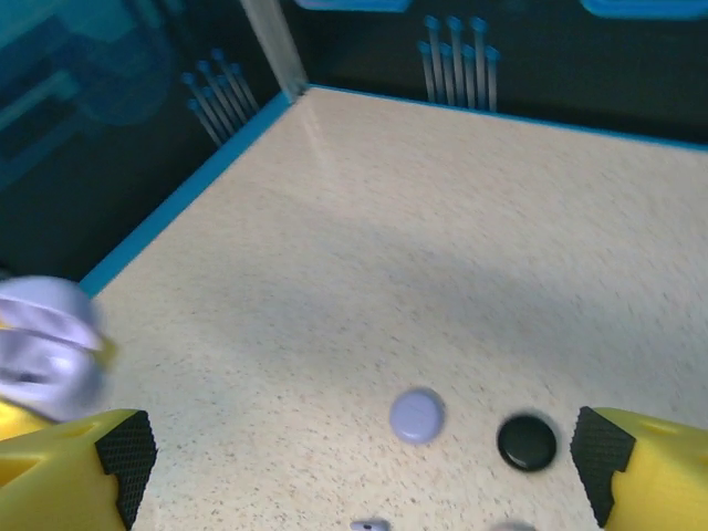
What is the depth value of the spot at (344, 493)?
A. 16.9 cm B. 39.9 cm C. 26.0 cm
B. 39.9 cm
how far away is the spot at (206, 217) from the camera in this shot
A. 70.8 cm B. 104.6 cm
A. 70.8 cm
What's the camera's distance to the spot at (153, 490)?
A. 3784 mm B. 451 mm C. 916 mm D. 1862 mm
B. 451 mm
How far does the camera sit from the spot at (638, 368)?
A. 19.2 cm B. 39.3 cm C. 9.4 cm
B. 39.3 cm
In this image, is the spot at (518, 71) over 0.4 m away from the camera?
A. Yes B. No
A. Yes
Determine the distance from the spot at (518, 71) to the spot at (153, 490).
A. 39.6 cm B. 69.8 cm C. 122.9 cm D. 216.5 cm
B. 69.8 cm
